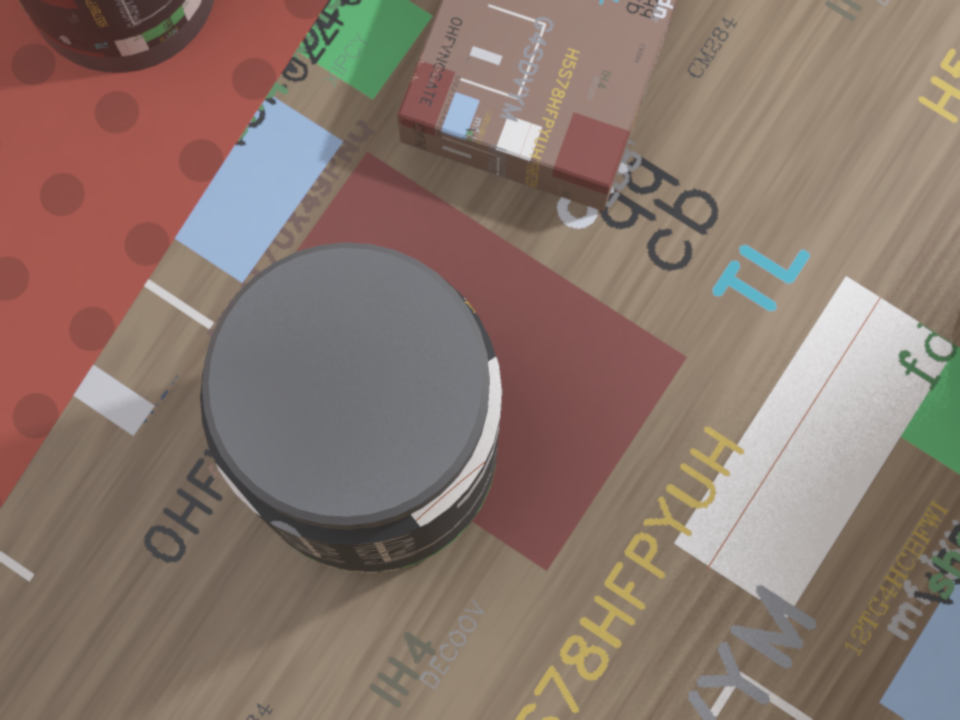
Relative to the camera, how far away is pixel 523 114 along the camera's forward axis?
57.2cm

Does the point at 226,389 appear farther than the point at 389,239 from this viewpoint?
No

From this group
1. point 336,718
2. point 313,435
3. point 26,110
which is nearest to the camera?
point 313,435

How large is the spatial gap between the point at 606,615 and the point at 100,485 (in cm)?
16.8

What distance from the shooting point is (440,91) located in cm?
57.3

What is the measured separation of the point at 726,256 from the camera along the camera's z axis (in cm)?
59.2

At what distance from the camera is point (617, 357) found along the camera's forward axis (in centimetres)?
58.5

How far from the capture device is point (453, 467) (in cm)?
46.1

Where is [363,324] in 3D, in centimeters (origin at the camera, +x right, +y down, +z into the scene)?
(-3.0, -0.9, 46.7)

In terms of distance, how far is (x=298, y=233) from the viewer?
0.59 metres

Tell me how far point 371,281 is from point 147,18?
0.15m

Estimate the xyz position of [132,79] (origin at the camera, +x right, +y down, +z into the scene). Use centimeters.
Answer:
(-11.7, -9.5, 60.4)

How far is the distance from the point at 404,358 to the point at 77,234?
17.6cm

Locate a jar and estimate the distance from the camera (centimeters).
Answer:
(354, 405), 46.3 centimeters

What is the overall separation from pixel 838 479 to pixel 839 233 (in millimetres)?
82

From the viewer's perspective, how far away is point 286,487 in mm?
459

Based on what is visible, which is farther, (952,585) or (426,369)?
(952,585)

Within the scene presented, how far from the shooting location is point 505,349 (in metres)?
0.59
